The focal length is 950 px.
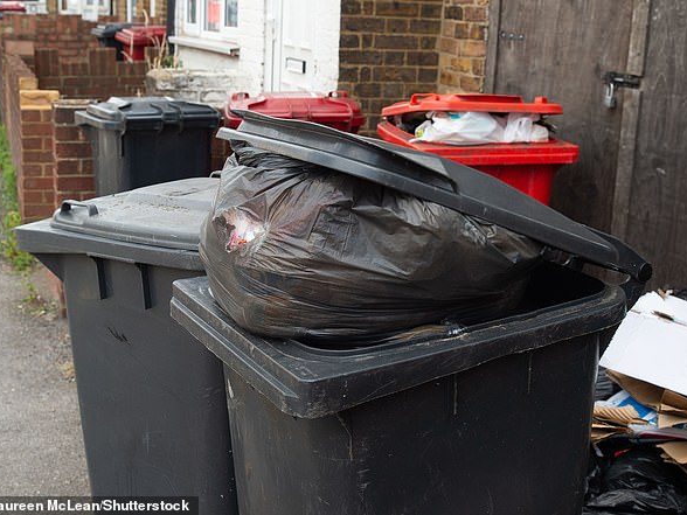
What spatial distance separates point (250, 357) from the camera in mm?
2320

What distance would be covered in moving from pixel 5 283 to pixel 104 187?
68.0 inches

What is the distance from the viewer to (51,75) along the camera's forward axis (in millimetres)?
10216

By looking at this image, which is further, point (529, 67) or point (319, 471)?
point (529, 67)

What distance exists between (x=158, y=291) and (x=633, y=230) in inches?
97.7

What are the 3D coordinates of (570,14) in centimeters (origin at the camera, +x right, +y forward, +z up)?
(118, 495, 126)

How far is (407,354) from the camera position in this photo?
2226mm

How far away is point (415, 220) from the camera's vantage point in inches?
88.0

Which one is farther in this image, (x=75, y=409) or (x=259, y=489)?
(x=75, y=409)

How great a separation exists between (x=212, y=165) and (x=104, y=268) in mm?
2848

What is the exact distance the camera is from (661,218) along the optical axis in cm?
439

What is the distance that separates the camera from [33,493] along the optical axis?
4114 mm

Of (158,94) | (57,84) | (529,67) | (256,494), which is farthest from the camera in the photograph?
(57,84)

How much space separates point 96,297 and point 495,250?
5.08ft

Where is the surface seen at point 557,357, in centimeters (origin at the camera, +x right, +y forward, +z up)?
(57, 255, -27)

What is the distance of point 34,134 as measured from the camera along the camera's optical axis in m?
6.58

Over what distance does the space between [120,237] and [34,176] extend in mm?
3838

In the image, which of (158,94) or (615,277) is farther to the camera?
(158,94)

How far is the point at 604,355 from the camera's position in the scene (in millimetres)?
3203

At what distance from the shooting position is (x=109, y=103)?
552cm

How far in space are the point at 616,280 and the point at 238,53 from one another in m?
5.58

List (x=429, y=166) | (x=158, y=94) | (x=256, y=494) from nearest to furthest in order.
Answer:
(x=429, y=166), (x=256, y=494), (x=158, y=94)

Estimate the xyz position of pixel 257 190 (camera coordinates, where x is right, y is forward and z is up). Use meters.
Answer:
(-0.21, 2.33, 0.16)
